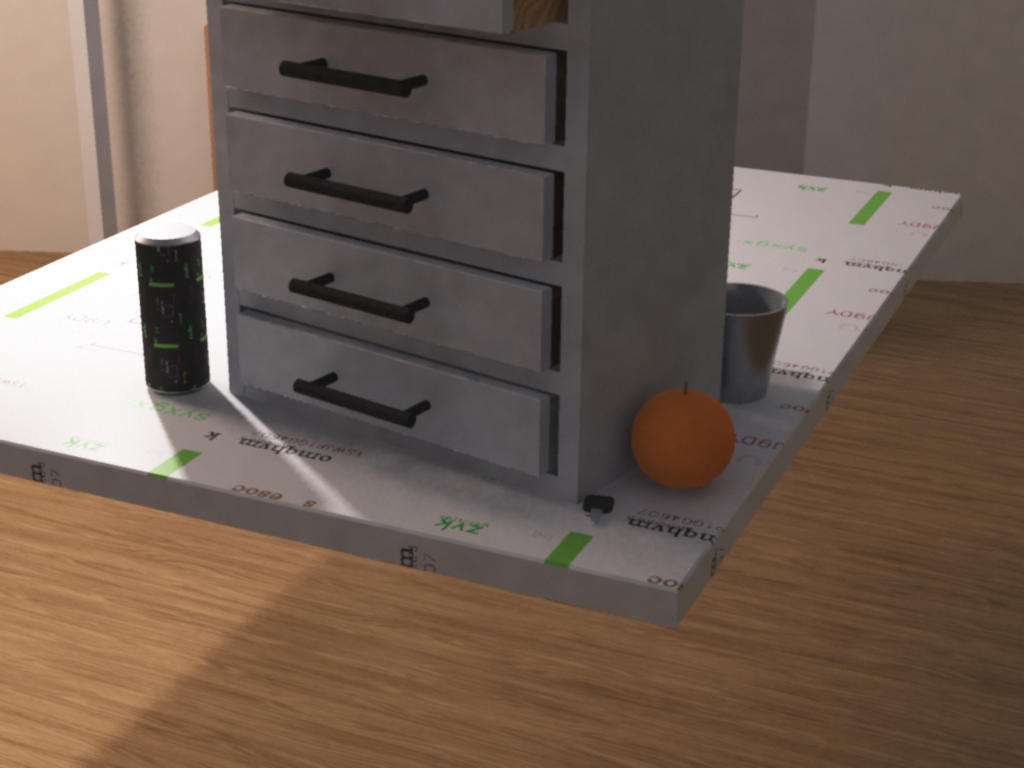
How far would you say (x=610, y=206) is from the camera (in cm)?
112.3

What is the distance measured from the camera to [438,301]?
118.4 cm

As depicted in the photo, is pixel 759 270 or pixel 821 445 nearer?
pixel 759 270

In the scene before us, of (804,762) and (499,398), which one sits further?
(804,762)

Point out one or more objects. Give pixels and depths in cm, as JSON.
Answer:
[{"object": "key", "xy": [597, 507], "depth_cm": 116.9}]

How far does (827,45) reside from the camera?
347.7 centimetres

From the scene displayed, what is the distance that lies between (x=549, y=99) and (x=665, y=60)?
10.6 cm

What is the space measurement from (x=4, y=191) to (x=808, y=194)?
7.690ft

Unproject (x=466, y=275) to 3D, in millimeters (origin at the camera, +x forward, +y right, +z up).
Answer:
(1161, -32, 76)

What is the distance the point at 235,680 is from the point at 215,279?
2.322 feet

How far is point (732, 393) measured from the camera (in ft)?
4.424

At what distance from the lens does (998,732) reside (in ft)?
6.723

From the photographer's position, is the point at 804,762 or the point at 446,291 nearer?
the point at 446,291

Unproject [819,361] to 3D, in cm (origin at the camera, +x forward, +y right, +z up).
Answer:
(144.2, 26.7, 2.0)

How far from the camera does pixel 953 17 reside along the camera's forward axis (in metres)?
3.436

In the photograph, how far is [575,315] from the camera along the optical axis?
113.0 centimetres

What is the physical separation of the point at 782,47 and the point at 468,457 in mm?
2454

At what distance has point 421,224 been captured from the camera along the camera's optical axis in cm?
117.1
